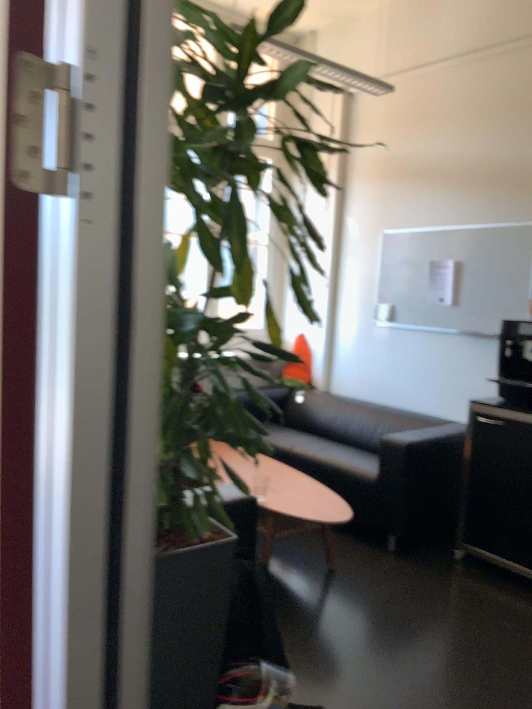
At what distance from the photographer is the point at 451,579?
10.1ft

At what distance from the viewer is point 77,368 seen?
0.60 metres

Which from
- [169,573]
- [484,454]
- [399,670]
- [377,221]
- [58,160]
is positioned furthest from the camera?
[377,221]

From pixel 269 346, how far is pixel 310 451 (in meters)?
2.26

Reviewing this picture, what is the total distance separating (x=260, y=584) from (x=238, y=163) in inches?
55.7

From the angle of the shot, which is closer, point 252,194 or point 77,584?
point 77,584

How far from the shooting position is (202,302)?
5.73 feet

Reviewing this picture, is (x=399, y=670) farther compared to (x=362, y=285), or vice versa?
(x=362, y=285)

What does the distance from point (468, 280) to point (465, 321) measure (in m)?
0.27

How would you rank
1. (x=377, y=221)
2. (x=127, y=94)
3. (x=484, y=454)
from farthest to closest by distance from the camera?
(x=377, y=221), (x=484, y=454), (x=127, y=94)

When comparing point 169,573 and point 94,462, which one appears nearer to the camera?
point 94,462

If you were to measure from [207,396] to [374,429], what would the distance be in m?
2.46

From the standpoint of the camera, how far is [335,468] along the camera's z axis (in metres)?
3.57

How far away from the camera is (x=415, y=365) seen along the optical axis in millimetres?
4242

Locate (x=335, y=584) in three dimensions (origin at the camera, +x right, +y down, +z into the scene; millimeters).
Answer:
(334, 1138, 2941)

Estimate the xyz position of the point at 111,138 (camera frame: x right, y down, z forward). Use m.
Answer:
(-0.15, -0.21, 0.59)

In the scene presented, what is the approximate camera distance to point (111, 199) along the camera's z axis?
594 millimetres

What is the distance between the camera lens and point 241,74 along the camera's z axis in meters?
1.49

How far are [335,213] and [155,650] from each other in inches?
149

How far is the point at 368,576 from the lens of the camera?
306 cm

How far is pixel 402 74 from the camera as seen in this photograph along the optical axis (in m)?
4.25

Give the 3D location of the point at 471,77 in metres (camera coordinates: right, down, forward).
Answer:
(1.31, -1.76, 3.84)

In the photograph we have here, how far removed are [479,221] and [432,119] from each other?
83cm
